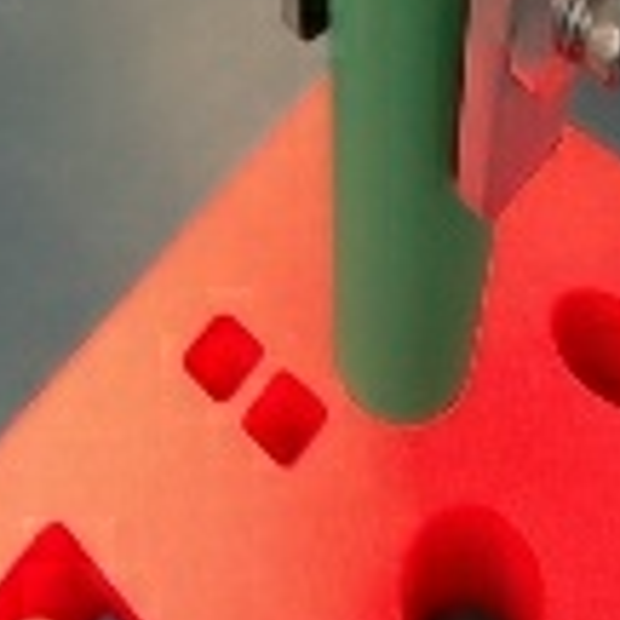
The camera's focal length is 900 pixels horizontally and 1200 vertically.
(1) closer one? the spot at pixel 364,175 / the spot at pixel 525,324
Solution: the spot at pixel 364,175
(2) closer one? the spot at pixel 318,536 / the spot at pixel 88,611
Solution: the spot at pixel 318,536
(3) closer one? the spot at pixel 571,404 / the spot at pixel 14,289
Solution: the spot at pixel 571,404
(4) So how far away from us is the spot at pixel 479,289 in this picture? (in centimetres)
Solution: 17.3 cm
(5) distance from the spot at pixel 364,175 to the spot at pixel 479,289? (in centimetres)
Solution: 3.6 cm
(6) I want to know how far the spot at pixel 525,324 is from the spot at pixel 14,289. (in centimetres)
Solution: 19.5 cm
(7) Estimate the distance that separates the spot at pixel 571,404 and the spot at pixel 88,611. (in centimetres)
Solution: 14.8 cm
